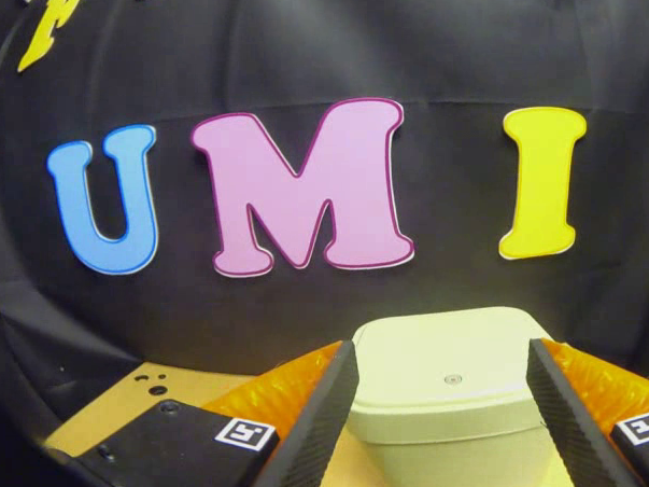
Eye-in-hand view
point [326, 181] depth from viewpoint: 523 mm
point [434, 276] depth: 565 mm
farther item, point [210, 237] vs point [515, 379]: Point [210, 237]
